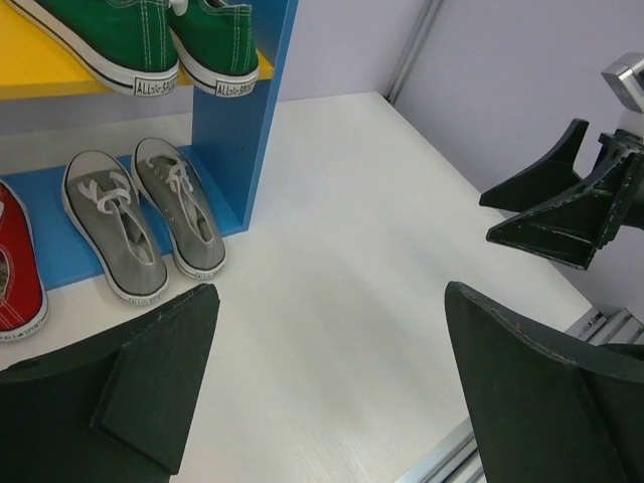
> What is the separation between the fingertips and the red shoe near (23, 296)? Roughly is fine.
About 16 inches.
